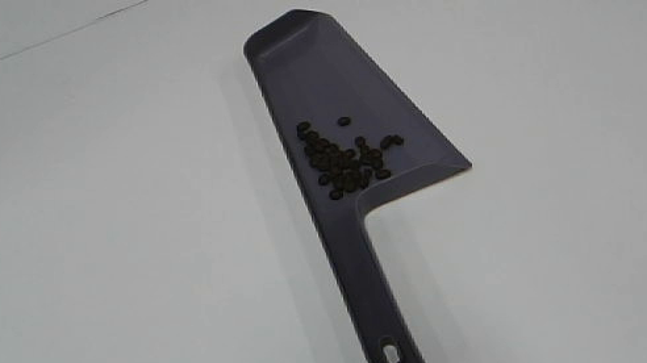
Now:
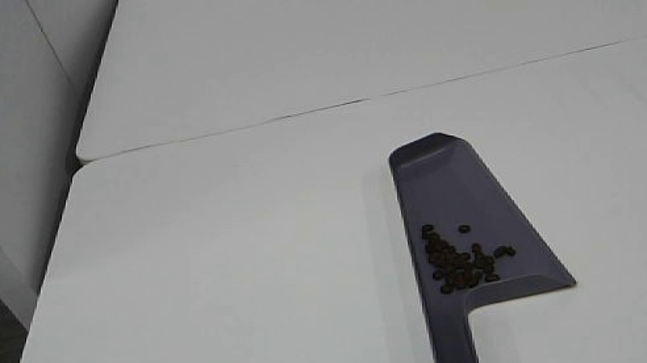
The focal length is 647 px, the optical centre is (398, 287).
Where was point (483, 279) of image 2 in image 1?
[373, 177]
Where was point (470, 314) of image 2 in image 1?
[365, 219]
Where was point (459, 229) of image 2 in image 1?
[338, 122]
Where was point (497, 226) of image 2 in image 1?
[379, 113]
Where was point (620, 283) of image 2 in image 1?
[515, 157]
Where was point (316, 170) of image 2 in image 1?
[162, 73]
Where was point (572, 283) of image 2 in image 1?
[468, 165]
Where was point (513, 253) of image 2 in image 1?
[401, 141]
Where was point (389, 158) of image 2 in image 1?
[245, 48]
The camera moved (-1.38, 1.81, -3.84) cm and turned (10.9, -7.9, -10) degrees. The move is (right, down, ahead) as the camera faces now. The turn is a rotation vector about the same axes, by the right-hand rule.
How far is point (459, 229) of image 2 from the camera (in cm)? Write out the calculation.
Match in image 1: (338, 122)
Lens distortion: small
Without the rotation = (338, 122) rotated by (-10.9, 7.9, 10) degrees = (446, 248)
Parallax in y = 248 - 229 = 19 px
Pixels from centre = 248 - 287 = -39 px
Depth = (focal length * move down - pixels from centre * move ahead) / parallax = (647 * 1.81 - (-39) * (-3.84)) / 19 = (1171.07 - 149.76) / 19 = 1021.31 / 19 = 53.8 cm
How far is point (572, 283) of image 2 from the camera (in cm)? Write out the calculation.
Match in image 1: (468, 165)
Lens distortion: small
Without the rotation = (468, 165) rotated by (-10.9, 7.9, 10) degrees = (568, 309)
Parallax in y = 309 - 283 = 26 px
Pixels from centre = 309 - 287 = 22 px
Depth = (focal length * move down - pixels from centre * move ahead) / parallax = (647 * 1.81 - 22 * (-3.84)) / 26 = (1171.07 - (-84.48)) / 26 = 1255.55 / 26 = 48.3 cm
